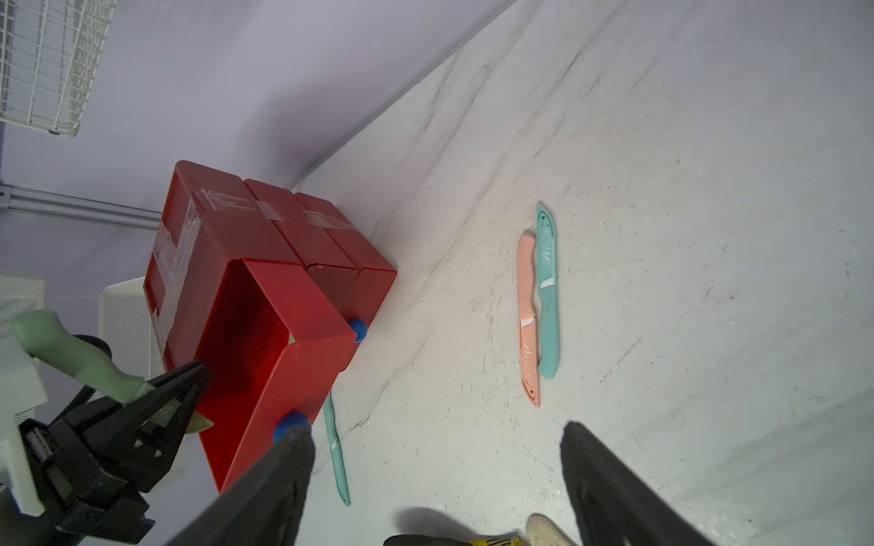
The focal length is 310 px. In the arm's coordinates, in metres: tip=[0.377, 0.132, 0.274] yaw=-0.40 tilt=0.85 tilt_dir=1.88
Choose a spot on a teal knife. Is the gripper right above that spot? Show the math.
Teal knife: at (547, 287)
Spot straight below the gripper: (589, 355)
Offset right in the image ≈ -0.034 m
Offset up in the image ≈ 0.063 m
Image right, in the arm's axes = (cos(yaw), sin(yaw)) = (cos(-0.40), sin(-0.40)) = (0.921, -0.389)
Image up, in the arm's axes = (-sin(yaw), cos(yaw)) = (0.389, 0.921)
Move = offset right × image right + offset up × image up = -0.034 × (0.921, -0.389) + 0.063 × (0.389, 0.921) = (-0.007, 0.071) m
New position = tip + move = (0.377, 0.132) + (-0.007, 0.071) = (0.370, 0.203) m
Distance to move = √((-0.007)² + 0.071²) = 0.071 m
Lined up (within 0.02 m)? 0.071 ≥ 0.02, so no
